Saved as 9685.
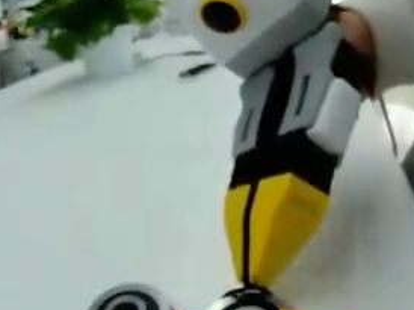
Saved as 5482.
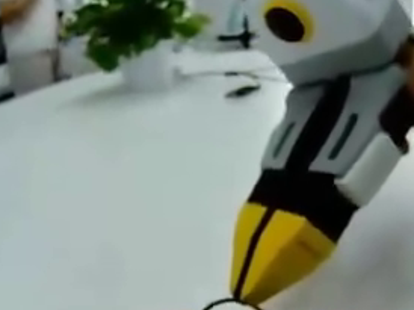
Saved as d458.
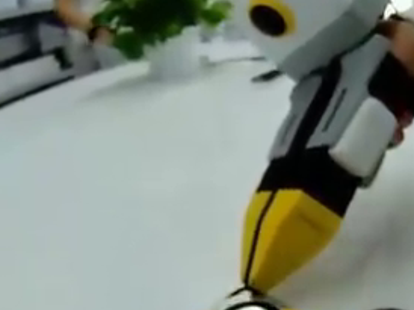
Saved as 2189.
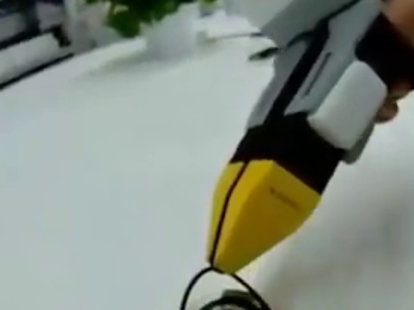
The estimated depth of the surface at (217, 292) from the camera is 0.159 m.
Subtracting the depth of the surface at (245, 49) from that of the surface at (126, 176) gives -0.446 m.
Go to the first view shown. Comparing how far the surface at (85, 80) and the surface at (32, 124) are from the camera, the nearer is the surface at (32, 124).
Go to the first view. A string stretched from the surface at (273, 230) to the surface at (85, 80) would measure 0.797 m.
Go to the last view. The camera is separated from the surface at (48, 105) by 0.573 m.
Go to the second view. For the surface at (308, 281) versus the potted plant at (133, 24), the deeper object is the potted plant at (133, 24).
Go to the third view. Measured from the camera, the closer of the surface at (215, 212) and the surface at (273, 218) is the surface at (273, 218).
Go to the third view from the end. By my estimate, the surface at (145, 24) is 0.716 m from the camera.
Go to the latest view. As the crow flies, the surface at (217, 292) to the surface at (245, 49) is 0.661 m.
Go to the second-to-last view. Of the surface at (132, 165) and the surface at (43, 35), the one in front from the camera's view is the surface at (132, 165).
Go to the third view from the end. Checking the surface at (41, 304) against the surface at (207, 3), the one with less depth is the surface at (41, 304).
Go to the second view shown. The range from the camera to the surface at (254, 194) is 0.168 m.
